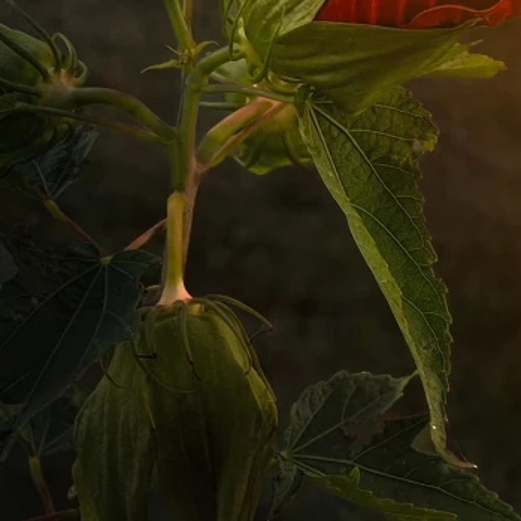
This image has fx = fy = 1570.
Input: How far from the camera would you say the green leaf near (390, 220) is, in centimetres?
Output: about 35.7 cm
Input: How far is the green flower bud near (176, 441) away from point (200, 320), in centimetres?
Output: about 2.9 cm
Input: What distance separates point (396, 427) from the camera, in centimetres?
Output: about 41.5 cm
